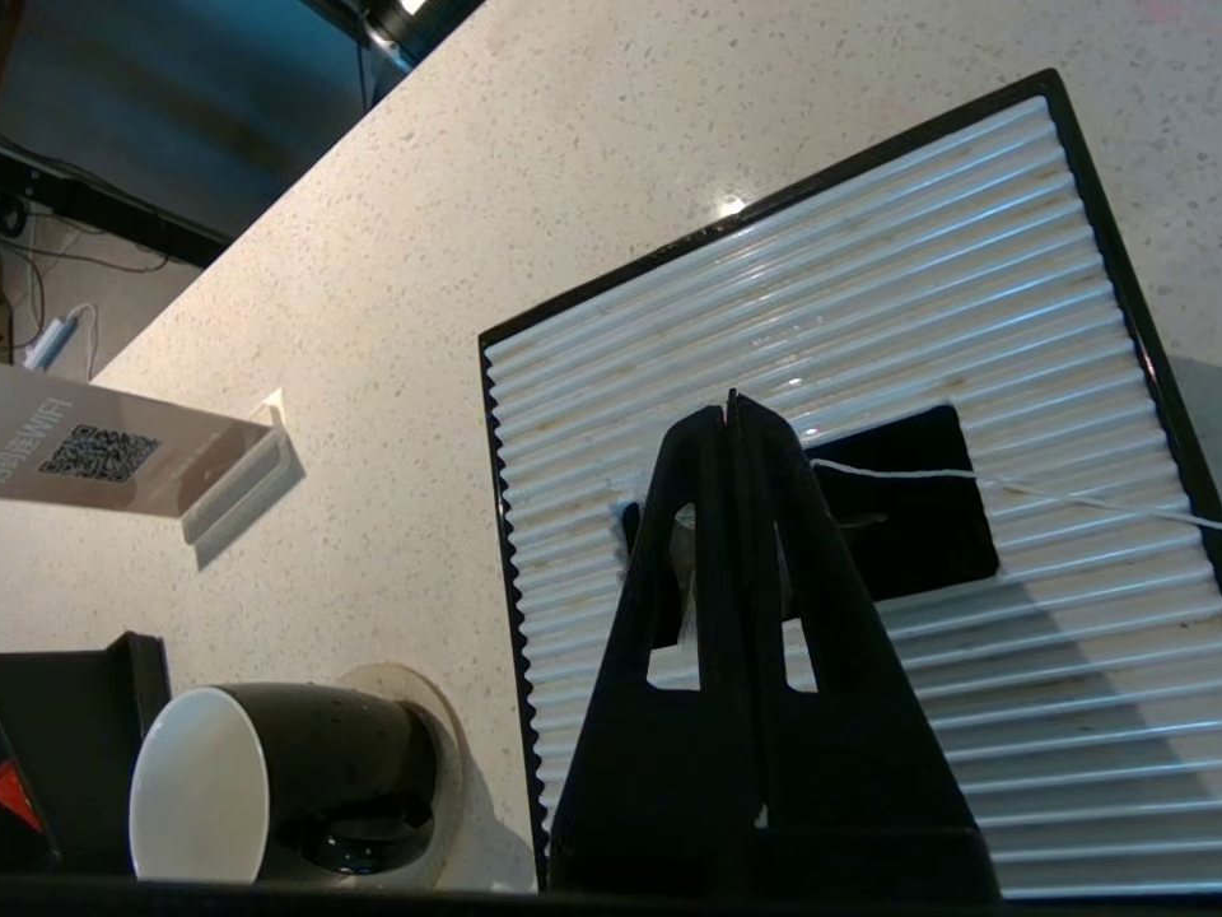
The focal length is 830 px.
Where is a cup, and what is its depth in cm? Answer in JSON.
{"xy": [285, 768], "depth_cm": 30.3}
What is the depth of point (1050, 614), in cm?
12.7
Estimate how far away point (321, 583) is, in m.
0.45
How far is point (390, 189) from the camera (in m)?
0.46
